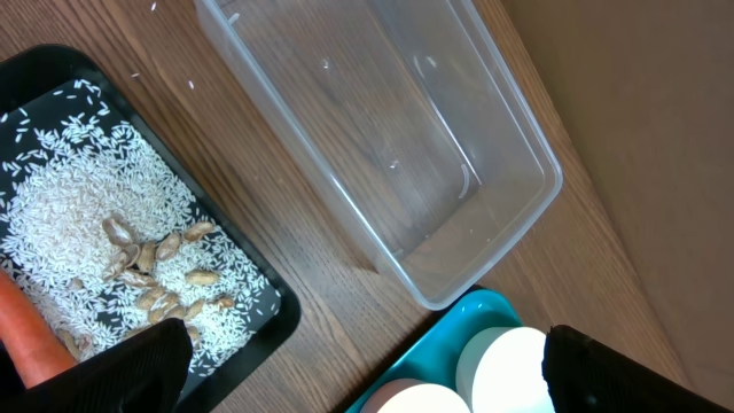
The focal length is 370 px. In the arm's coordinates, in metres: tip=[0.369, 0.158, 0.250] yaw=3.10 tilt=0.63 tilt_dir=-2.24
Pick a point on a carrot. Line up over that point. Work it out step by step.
Carrot: at (41, 359)
Going straight down, the gripper lands at: (252, 255)
Offset right in the image ≈ -0.139 m
Offset up in the image ≈ -0.066 m
Image right, in the arm's axes = (cos(yaw), sin(yaw)) = (cos(3.10), sin(3.10)) = (-0.999, 0.042)
Image up, in the arm's axes = (-sin(yaw), cos(yaw)) = (-0.042, -0.999)
Move = offset right × image right + offset up × image up = -0.139 × (-0.999, 0.042) + (-0.066) × (-0.042, -0.999) = (0.142, 0.060) m
New position = tip + move = (0.369, 0.158) + (0.142, 0.060) = (0.511, 0.218) m
Distance to move = √(0.142² + 0.060²) = 0.154 m
Already lined up (within 0.02 m)? 0.154 ≥ 0.02, so no
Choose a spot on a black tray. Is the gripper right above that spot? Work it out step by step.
Black tray: at (49, 64)
Going straight down, the gripper lands at: (252, 255)
Offset right in the image ≈ -0.143 m
Offset up in the image ≈ 0.137 m
Image right, in the arm's axes = (cos(yaw), sin(yaw)) = (cos(3.10), sin(3.10)) = (-0.999, 0.042)
Image up, in the arm's axes = (-sin(yaw), cos(yaw)) = (-0.042, -0.999)
Move = offset right × image right + offset up × image up = -0.143 × (-0.999, 0.042) + 0.137 × (-0.042, -0.999) = (0.137, -0.143) m
New position = tip + move = (0.369, 0.158) + (0.137, -0.143) = (0.506, 0.015) m
Distance to move = √(0.137² + (-0.143)²) = 0.198 m
Lined up (within 0.02 m)? 0.198 ≥ 0.02, so no
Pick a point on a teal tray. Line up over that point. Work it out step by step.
Teal tray: at (479, 311)
Going straight down, the gripper lands at: (252, 255)
Offset right in the image ≈ 0.247 m
Offset up in the image ≈ -0.069 m
Image right, in the arm's axes = (cos(yaw), sin(yaw)) = (cos(3.10), sin(3.10)) = (-0.999, 0.042)
Image up, in the arm's axes = (-sin(yaw), cos(yaw)) = (-0.042, -0.999)
Move = offset right × image right + offset up × image up = 0.247 × (-0.999, 0.042) + (-0.069) × (-0.042, -0.999) = (-0.244, 0.079) m
New position = tip + move = (0.369, 0.158) + (-0.244, 0.079) = (0.125, 0.237) m
Distance to move = √((-0.244)² + 0.079²) = 0.256 m
Already lined up (within 0.02 m)? 0.256 ≥ 0.02, so no
